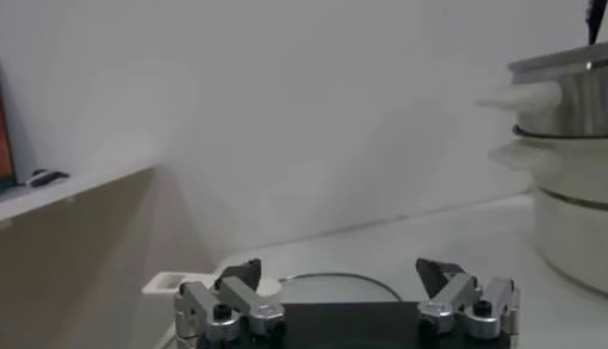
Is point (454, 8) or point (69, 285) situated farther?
point (69, 285)

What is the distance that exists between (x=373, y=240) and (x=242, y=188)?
0.840 feet

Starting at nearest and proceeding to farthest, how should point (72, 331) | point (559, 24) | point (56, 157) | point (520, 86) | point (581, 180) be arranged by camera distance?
point (581, 180), point (520, 86), point (559, 24), point (56, 157), point (72, 331)

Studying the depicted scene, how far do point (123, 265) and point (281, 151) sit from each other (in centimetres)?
39.8

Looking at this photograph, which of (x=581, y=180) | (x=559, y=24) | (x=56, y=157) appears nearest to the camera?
(x=581, y=180)

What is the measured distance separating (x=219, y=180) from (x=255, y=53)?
0.236m

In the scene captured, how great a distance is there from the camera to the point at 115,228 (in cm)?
77.4

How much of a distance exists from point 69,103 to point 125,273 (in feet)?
1.123

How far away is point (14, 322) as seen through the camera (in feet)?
2.790

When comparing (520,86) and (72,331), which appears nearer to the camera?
(520,86)

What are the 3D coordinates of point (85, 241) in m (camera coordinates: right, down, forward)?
(-0.433, 0.132, 0.788)

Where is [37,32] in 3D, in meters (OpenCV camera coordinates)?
(-0.477, -0.254, 0.715)

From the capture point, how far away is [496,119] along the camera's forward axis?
63.6 cm

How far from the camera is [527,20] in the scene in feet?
1.966

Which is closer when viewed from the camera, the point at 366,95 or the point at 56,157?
the point at 366,95

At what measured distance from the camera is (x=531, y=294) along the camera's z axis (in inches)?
14.67

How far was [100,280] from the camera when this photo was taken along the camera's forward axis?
802 mm

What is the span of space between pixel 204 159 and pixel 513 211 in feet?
1.722

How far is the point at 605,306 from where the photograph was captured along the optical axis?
0.324 metres

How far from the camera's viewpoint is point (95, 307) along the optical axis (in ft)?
2.680

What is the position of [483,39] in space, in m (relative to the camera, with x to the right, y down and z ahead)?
(0.285, -0.213, 0.614)

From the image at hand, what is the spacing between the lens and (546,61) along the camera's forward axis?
327 millimetres

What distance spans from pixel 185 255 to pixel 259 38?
430 mm
